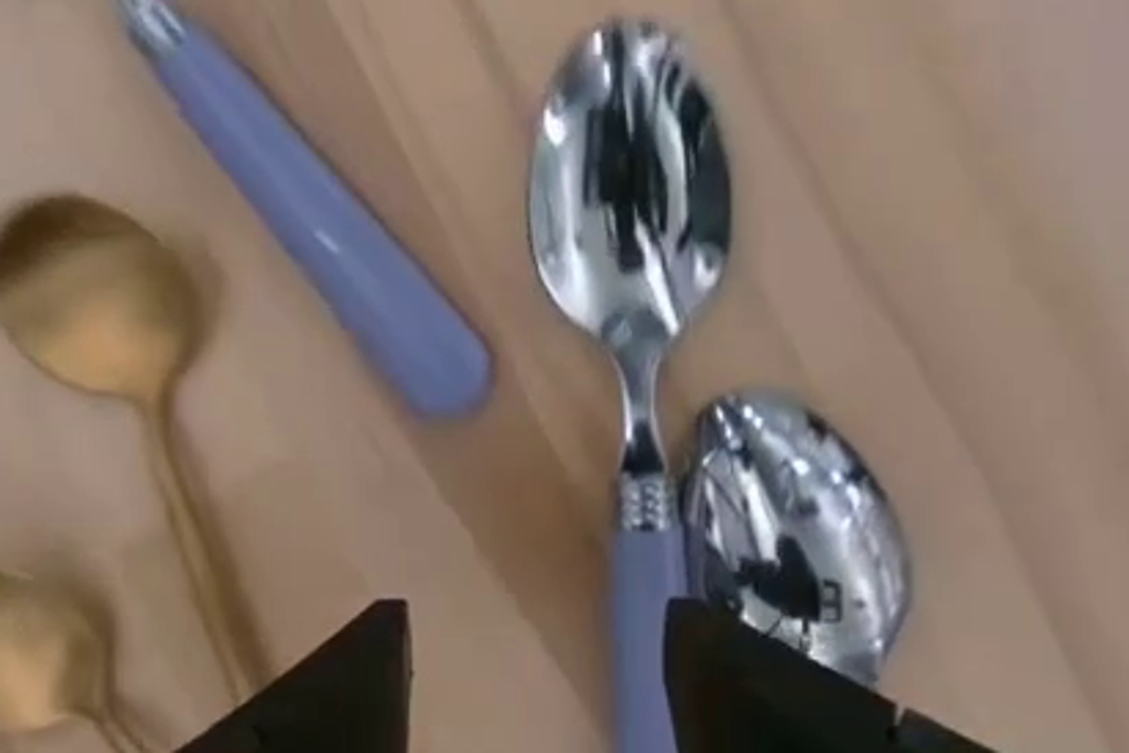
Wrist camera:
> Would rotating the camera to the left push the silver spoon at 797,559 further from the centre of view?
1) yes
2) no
1) yes
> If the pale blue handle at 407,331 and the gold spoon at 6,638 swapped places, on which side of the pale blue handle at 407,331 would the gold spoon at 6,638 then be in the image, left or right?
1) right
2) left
1) right
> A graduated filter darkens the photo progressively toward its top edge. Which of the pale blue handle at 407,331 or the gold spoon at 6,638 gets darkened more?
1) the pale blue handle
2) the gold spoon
1) the pale blue handle
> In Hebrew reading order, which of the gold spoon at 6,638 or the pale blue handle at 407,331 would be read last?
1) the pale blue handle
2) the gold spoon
2) the gold spoon
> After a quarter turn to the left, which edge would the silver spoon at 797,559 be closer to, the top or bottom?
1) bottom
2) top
2) top
